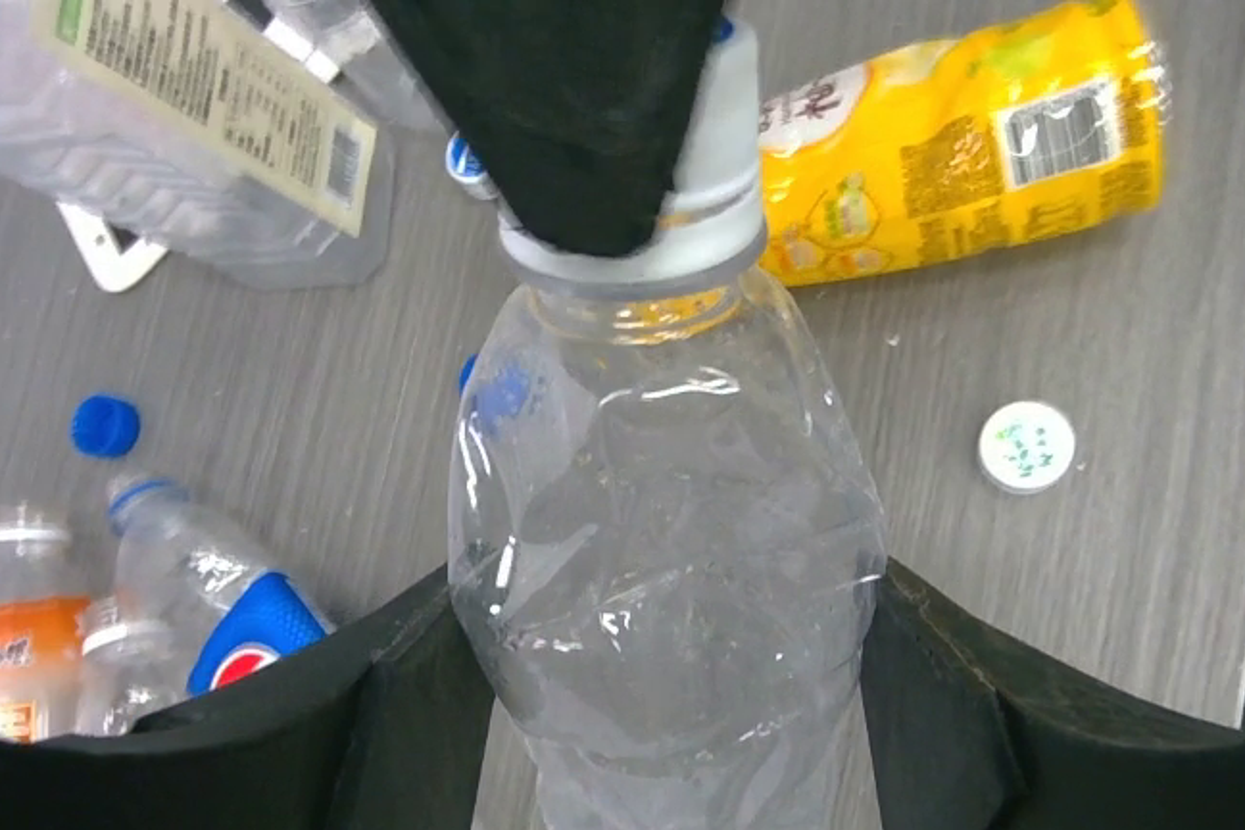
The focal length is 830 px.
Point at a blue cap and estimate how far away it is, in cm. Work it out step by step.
Location: (104, 417)
Edge pixels: (72, 425), (139, 425)
Size in pixels = 139 - 72 = 67 px
Real size ≈ 3.2 cm
Depth = focal length × real size / size in pixels = 830 × 3.2 / 67 = 39.6 cm
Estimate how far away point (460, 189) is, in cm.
37.2
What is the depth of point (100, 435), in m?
0.399
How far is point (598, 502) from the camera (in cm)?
10.4
